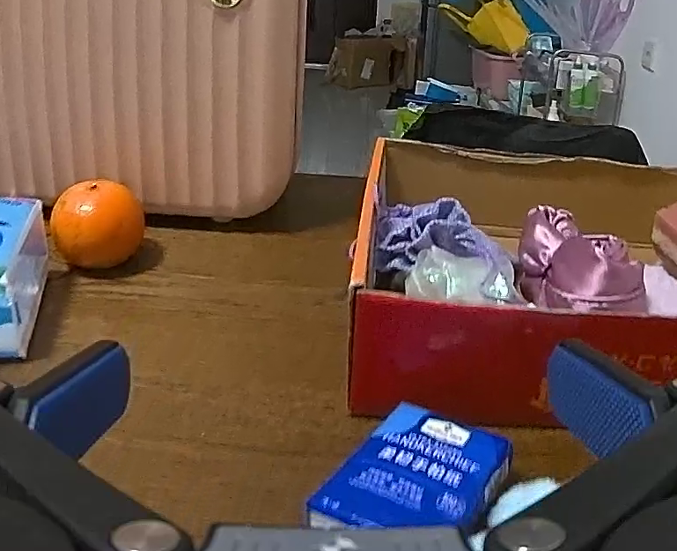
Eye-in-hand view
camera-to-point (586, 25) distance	218.6 cm
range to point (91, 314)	37.2 cm
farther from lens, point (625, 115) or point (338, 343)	Point (625, 115)
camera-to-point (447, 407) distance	30.2 cm
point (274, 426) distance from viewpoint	30.3 cm
